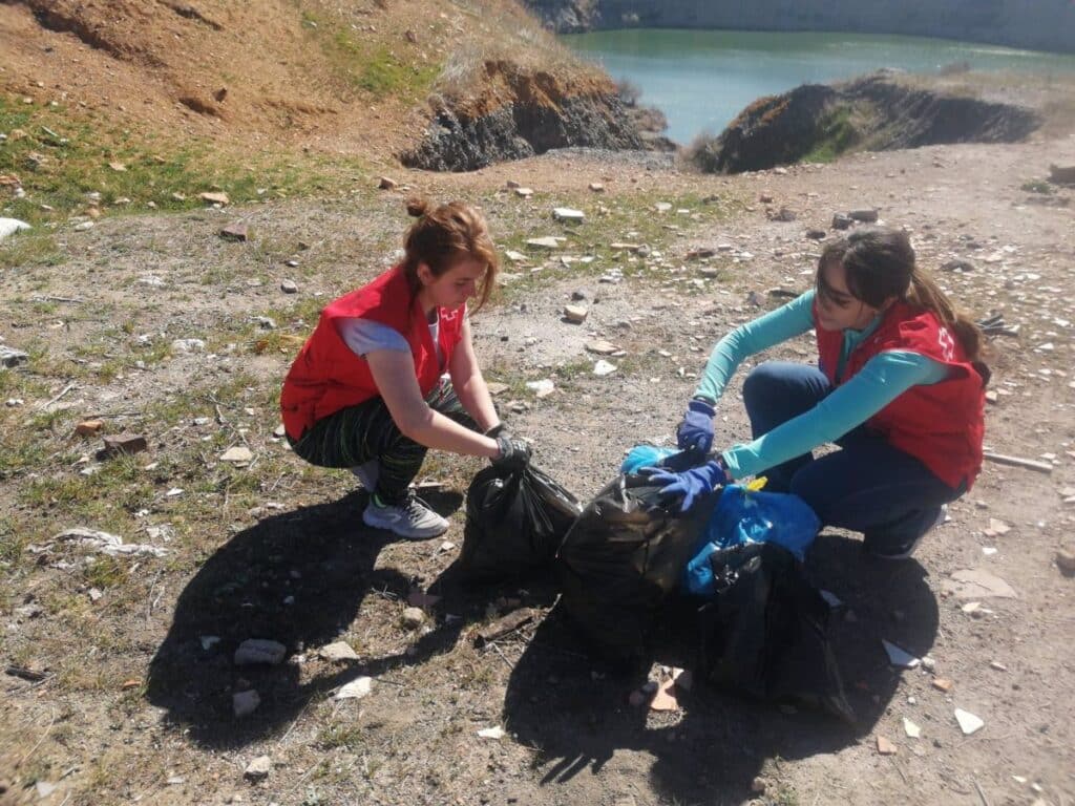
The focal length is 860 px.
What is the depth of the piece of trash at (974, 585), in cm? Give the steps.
Endpoints: (941, 586), (1011, 586)
True size ≈ 24.3 cm
Apparent size = 1011 − 941 = 70 px
Depth = focal length × true size / apparent size = 860 × 24.3 / 70 = 298.5 cm
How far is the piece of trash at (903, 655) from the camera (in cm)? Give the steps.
Endpoints: (882, 643), (921, 665)
True size ≈ 13.9 cm
Apparent size = √((921 − 882)² + (665 − 643)²) = 45 px
Depth = focal length × true size / apparent size = 860 × 13.9 / 45 = 265.6 cm
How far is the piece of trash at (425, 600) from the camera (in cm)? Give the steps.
Endpoints: (408, 595), (438, 603)
True size ≈ 10.3 cm
Apparent size = √((438 − 408)² + (603 − 595)²) = 31 px
Depth = focal length × true size / apparent size = 860 × 10.3 / 31 = 285.7 cm
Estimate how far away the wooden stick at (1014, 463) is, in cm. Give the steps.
Endpoints: (983, 455), (1053, 468)
True size ≈ 30.2 cm
Apparent size = √((1053 − 983)² + (468 − 455)²) = 71 px
Depth = focal length × true size / apparent size = 860 × 30.2 / 71 = 365.8 cm
